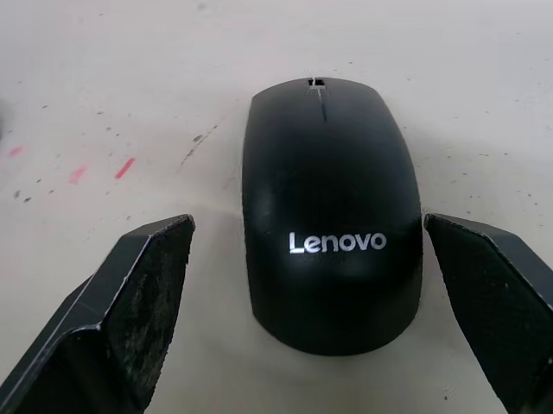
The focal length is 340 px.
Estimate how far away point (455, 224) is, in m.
0.088
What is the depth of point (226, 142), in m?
0.149
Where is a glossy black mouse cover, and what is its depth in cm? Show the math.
Location: (331, 203)
Edges: (244, 222), (419, 210)
Size in the image = sqrt((419 - 244)^2 + (222 - 210)^2) = 175 px
True size: about 5.3 cm
Depth = focal length * true size / size in the image = 340 * 5.3 / 175 = 10.3 cm
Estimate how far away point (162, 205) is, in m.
0.132
